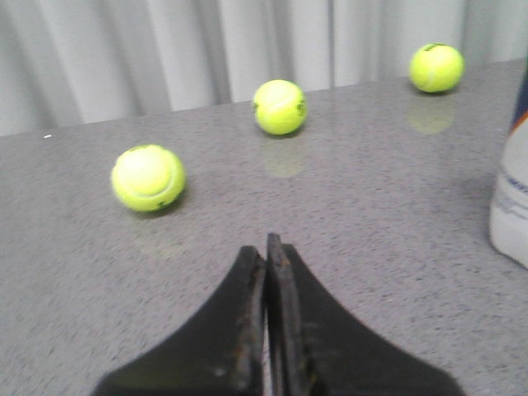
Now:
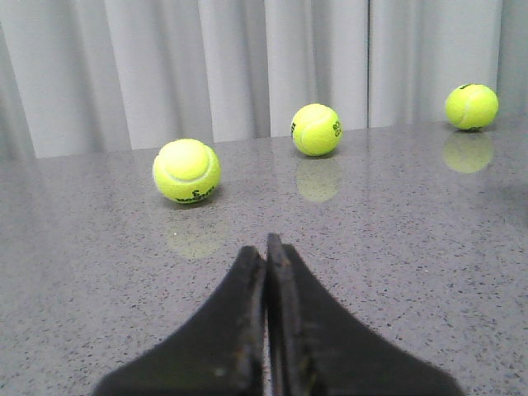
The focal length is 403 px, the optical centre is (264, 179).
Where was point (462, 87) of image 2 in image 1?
[427, 49]
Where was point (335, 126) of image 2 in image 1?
[299, 106]
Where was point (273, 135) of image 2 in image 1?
[235, 101]
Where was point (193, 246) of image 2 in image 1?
[166, 274]
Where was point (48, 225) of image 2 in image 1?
[11, 246]
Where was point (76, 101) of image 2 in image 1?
[12, 77]
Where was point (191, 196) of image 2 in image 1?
[158, 207]
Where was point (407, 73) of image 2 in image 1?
[373, 26]
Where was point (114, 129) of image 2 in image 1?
[61, 104]
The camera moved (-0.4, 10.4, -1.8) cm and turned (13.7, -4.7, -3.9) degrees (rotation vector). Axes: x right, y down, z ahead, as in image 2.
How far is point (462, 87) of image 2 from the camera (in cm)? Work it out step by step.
Match in image 1: (427, 49)
Lens distortion: small
Corrected for the turn = (427, 49) rotated by (-13.7, 4.7, 3.9) degrees = (464, 159)
Parallax in y = 159 - 87 = 72 px
Pixels from centre = 159 - 179 = -20 px
Depth = (focal length · move down - pixels from centre · move ahead) / parallax = (403 · 10.4 - (-20) · (-1.8)) / 72 = (4191.2 - 36) / 72 = 4155.2 / 72 = 57.7 cm
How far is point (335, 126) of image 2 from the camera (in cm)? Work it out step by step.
Match in image 1: (299, 106)
Lens distortion: small
Corrected for the turn = (299, 106) rotated by (-13.7, 4.7, 3.9) degrees = (334, 207)
Parallax in y = 207 - 126 = 81 px
Pixels from centre = 207 - 179 = 28 px
Depth = (focal length · move down - pixels from centre · move ahead) / parallax = (403 · 10.4 - 28 · (-1.8)) / 81 = (4191.2 - (-50.4)) / 81 = 4241.6 / 81 = 52.4 cm
